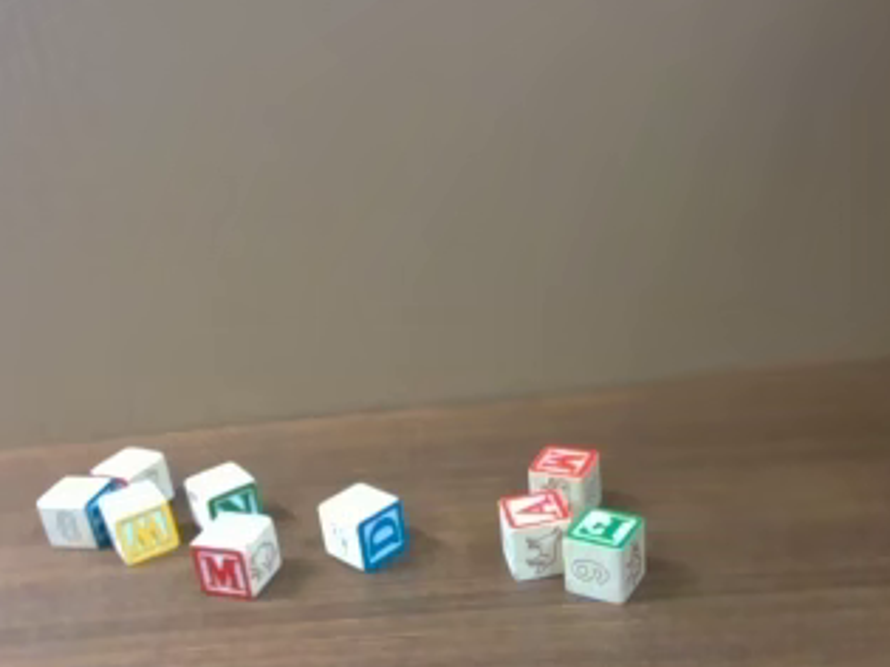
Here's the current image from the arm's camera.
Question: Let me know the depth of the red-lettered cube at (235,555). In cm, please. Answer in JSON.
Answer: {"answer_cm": 44.2}

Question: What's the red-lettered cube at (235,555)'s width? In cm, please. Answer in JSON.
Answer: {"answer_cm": 4.1}

